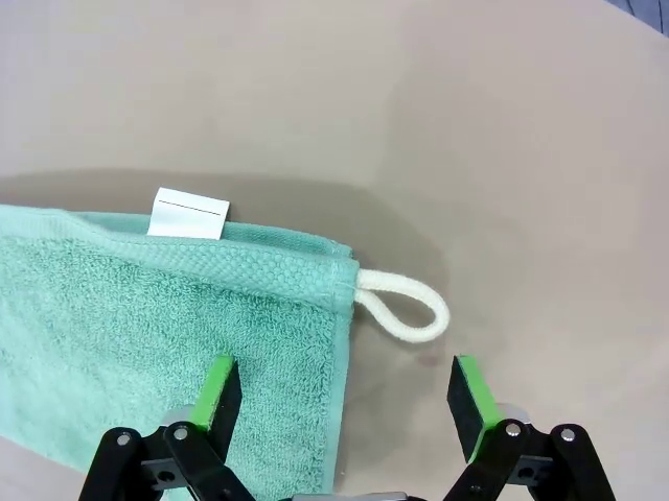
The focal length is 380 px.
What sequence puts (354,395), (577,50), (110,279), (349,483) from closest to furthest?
(577,50) → (110,279) → (354,395) → (349,483)

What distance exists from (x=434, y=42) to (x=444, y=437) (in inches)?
6.95

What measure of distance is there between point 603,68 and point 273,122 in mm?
137

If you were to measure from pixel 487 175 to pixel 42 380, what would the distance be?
255mm

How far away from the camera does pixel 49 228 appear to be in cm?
13.4

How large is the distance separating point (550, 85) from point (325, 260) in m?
0.109

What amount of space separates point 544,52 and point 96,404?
27.0cm

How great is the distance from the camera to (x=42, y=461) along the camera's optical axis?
0.210 meters

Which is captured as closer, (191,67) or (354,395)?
(191,67)

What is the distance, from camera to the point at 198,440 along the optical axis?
0.085 metres

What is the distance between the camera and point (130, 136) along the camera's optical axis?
0.431 feet

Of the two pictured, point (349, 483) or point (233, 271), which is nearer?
point (233, 271)

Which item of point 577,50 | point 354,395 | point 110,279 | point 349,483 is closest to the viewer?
point 577,50

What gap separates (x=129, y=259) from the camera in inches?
5.40

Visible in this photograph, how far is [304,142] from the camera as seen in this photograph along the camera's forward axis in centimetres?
13.1

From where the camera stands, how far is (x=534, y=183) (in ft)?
0.428

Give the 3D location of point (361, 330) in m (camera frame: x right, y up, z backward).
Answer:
(0.010, -0.030, -0.152)

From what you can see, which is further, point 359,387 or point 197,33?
point 359,387

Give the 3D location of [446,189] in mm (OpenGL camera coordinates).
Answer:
(41, 25, -133)

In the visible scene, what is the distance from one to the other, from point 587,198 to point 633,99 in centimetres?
5.2

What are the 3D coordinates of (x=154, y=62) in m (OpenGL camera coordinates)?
(-0.071, 0.076, -0.122)

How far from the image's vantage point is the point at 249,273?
0.132m

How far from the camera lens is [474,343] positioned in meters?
0.152
